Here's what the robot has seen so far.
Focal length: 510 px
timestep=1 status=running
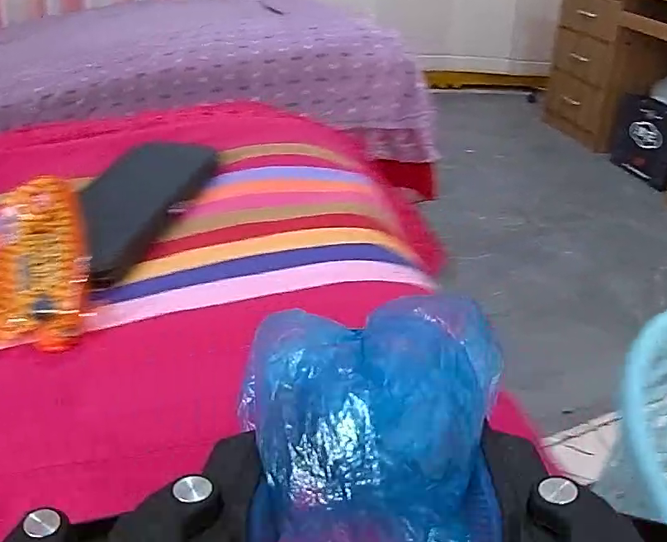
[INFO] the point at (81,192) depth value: 31.9cm
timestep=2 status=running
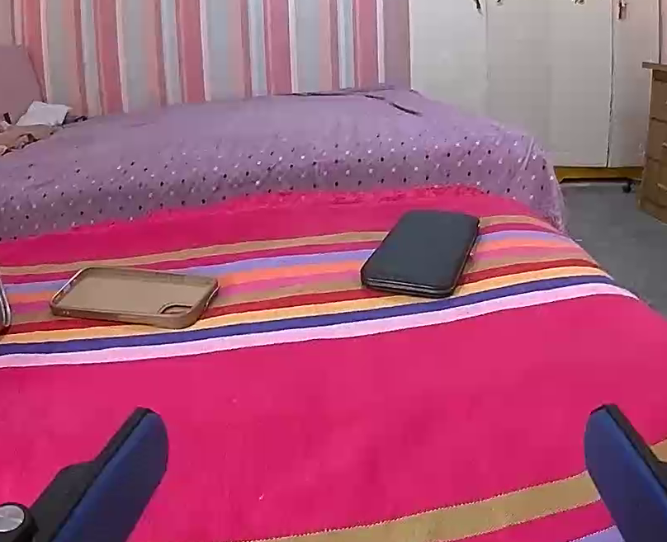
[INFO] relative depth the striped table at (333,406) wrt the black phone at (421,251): -16.0cm
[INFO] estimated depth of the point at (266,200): 58.6cm
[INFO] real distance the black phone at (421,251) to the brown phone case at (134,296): 25.5cm
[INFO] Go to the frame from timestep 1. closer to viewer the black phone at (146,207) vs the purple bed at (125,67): The black phone
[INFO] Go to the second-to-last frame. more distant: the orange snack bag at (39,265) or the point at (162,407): The orange snack bag at (39,265)
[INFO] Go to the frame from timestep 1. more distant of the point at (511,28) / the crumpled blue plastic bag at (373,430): The point at (511,28)
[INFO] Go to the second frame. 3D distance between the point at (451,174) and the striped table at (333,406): 95.4cm
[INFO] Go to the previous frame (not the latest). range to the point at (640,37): 159.0cm
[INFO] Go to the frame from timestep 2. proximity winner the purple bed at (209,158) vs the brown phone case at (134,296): The brown phone case
